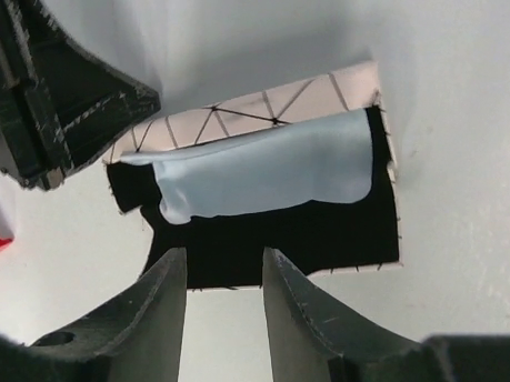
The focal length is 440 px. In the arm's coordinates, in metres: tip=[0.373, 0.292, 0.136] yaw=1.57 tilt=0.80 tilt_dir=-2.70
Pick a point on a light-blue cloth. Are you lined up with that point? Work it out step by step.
Light-blue cloth: pixel (268, 166)
Where the gripper would land if lowered straight down: (301, 205)
Error right in the picture ≈ -0.019 m
Error up in the picture ≈ 0.021 m
Picture right, in the arm's axes = (cos(yaw), sin(yaw)) = (cos(1.57), sin(1.57)) = (0.001, 1.000)
Picture up, in the arm's axes = (-sin(yaw), cos(yaw)) = (-1.000, 0.001)
Move = error right × picture right + error up × picture up = -0.019 × (0.001, 1.000) + 0.021 × (-1.000, 0.001) = (-0.021, -0.019) m
Goal = tip + move = (0.373, 0.292) + (-0.021, -0.019) = (0.352, 0.273) m
Length of the move = √((-0.021)² + (-0.019)²) = 0.028 m
Lined up (within 0.02 m)? 0.028 ≥ 0.02, so no
